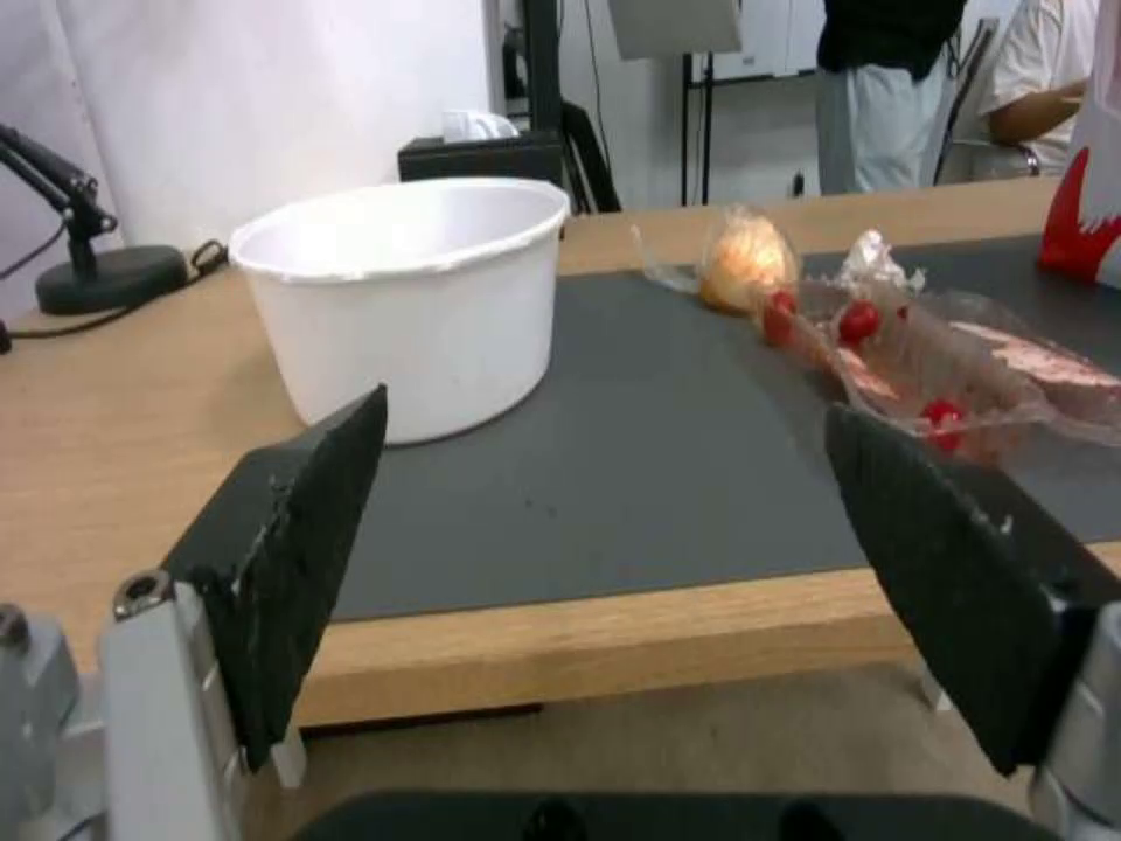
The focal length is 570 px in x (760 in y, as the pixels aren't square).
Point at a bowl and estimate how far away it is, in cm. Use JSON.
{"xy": [403, 298], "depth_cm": 31.1}
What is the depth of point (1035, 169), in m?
1.698
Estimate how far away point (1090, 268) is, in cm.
48.6
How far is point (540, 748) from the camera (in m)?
1.105
